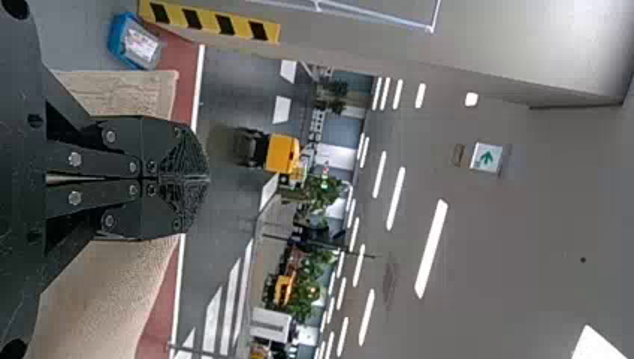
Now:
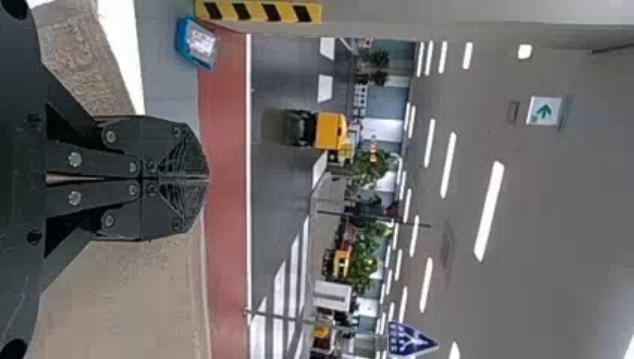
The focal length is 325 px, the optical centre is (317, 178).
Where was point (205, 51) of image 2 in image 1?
[145, 55]
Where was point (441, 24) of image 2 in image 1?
[399, 62]
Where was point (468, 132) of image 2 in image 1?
[416, 169]
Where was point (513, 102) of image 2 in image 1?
[459, 145]
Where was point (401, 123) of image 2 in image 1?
[354, 152]
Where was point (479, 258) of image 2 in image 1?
[419, 294]
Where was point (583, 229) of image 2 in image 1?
[517, 276]
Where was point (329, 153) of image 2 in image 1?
[280, 175]
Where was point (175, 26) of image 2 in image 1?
[110, 22]
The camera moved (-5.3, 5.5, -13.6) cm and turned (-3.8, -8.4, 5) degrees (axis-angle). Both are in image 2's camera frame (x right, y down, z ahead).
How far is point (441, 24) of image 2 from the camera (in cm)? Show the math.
Match in image 1: (399, 62)
Lens distortion: small
Without the rotation = (399, 62) rotated by (3.8, 8.4, -5) degrees = (443, 21)
Disparity in y = 21 - 24 = -3 px, too small to triangulate
Estimated depth: about 184.0 cm
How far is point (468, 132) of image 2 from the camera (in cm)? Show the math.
Match in image 1: (416, 169)
Lens distortion: small
Without the rotation = (416, 169) rotated by (3.8, 8.4, -5) degrees = (469, 135)
Disparity in y = 135 - 132 = 3 px, too small to triangulate
Estimated depth: about 513.8 cm
